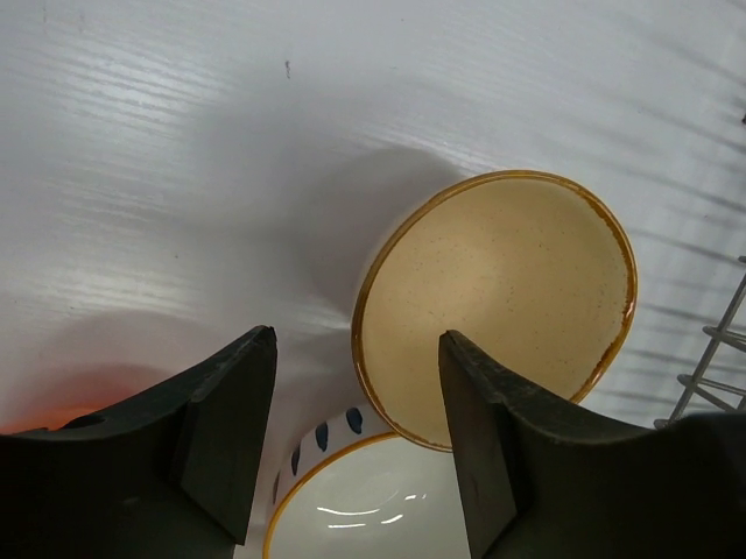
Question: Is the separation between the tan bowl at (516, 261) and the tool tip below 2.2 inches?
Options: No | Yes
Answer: No

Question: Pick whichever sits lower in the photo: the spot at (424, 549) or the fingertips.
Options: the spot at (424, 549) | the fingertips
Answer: the spot at (424, 549)

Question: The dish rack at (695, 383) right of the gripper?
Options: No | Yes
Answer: Yes

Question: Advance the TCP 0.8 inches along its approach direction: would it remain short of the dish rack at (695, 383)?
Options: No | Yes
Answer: Yes

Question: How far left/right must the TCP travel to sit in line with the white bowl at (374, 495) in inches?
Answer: right: 0.2 inches

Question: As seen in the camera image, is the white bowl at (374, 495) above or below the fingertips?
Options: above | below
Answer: below

